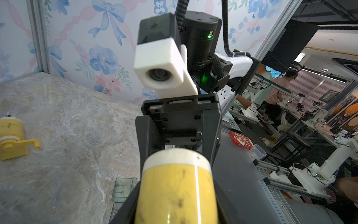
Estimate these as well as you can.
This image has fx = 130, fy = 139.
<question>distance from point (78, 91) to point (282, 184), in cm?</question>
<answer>115</answer>
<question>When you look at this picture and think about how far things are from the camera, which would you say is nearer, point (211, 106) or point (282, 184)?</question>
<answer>point (211, 106)</answer>
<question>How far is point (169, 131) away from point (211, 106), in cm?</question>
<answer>7</answer>
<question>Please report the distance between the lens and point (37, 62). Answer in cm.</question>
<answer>62</answer>
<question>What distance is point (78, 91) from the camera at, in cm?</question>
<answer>62</answer>
